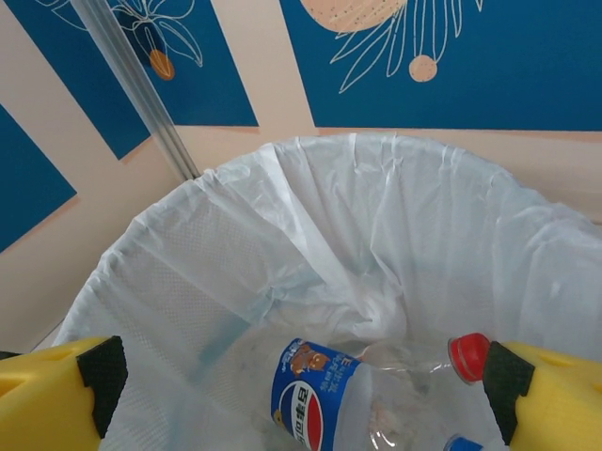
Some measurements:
- If this image were shown on a transparent display and viewed from its back, is the blue-labelled bottle near x=320, y=395 to the right or left of the red cap near x=467, y=355?
= right
- If the image were spun a whole turn in its own plane, would the blue-labelled bottle near x=320, y=395 lie to the left or right of the red cap near x=467, y=355?
= left
